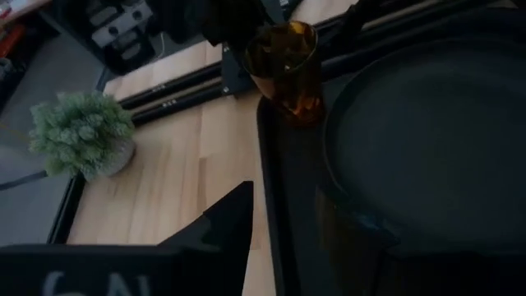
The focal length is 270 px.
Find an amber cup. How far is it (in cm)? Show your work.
Position in the image: (282, 42)
Edges: (278, 25), (286, 118)
Span in pixels = sqrt((286 - 278)^2 + (118 - 25)^2) = 93 px
True span: about 11.5 cm
Distance from the camera = focal length * true span / span in pixels = 270 * 11.5 / 93 = 33.4 cm
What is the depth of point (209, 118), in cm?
45.5
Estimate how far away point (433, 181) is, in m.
0.270
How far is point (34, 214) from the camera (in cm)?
192.8
